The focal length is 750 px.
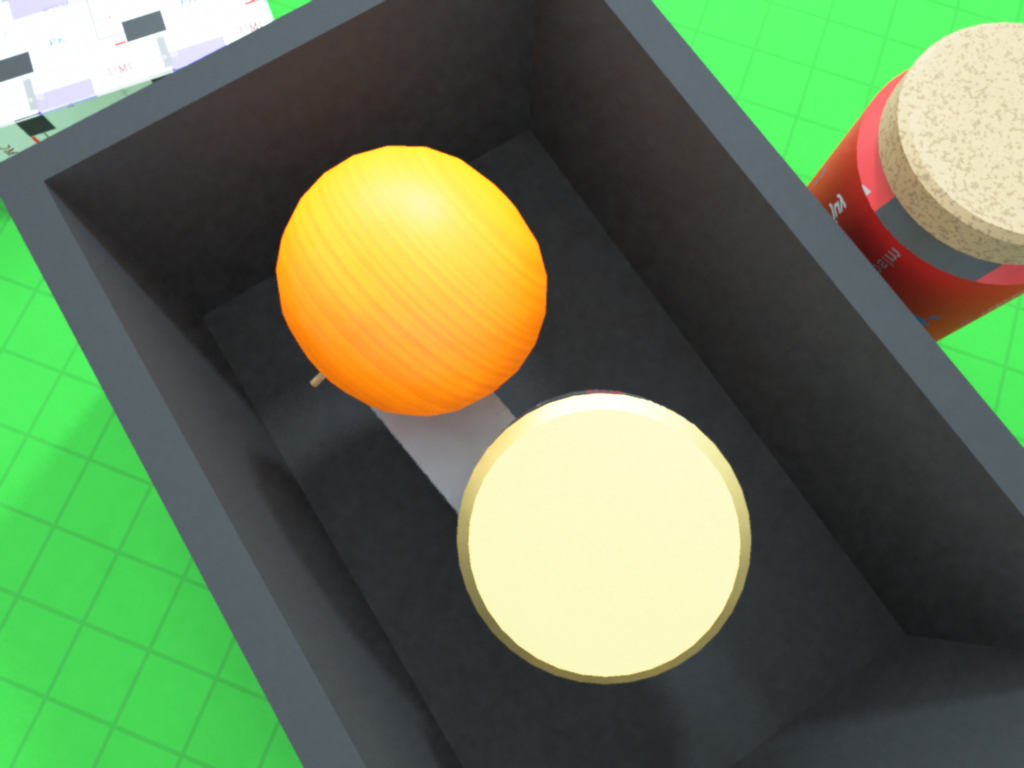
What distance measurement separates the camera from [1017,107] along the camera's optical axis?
0.663 feet

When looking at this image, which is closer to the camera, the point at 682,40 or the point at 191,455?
the point at 191,455

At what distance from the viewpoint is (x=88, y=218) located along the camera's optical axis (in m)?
0.24

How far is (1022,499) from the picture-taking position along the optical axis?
0.646ft

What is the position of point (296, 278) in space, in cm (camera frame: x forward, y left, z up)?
(20.5, 5.9, 2.9)

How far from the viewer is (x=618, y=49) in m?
0.24

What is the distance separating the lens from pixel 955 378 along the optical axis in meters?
0.20

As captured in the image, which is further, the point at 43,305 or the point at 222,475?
the point at 43,305

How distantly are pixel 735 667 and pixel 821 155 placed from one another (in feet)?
0.78

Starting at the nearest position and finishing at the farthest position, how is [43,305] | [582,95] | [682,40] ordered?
[682,40] < [582,95] < [43,305]

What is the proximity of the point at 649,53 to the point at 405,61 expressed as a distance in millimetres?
88

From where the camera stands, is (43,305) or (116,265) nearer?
(116,265)

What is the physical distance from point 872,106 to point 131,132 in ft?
0.73

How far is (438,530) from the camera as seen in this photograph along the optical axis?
30.9 centimetres

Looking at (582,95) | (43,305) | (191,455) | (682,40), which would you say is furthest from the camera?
(43,305)

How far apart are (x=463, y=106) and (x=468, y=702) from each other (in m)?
0.24

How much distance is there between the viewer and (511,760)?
28.7cm

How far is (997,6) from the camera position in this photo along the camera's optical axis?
380mm

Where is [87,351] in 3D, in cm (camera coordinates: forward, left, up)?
(20.6, 11.7, 0.9)

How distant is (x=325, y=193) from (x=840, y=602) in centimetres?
25.2

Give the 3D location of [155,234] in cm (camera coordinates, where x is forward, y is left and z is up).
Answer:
(26.8, 12.8, 5.4)

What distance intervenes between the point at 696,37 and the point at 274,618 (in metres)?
0.34

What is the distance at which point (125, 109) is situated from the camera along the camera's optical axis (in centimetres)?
22.5
